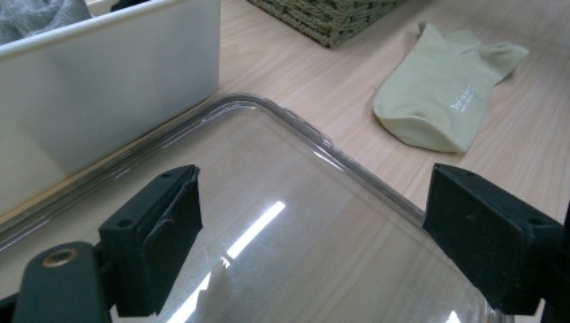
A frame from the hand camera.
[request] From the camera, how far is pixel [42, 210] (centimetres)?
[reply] 14.0 centimetres
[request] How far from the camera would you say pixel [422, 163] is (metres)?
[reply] 0.191 metres
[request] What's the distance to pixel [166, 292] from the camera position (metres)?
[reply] 0.073 metres
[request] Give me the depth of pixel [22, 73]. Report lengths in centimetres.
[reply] 10.1 centimetres
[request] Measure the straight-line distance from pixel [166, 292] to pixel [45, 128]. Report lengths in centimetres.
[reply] 9.7 centimetres
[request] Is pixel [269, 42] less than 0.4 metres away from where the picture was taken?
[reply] yes
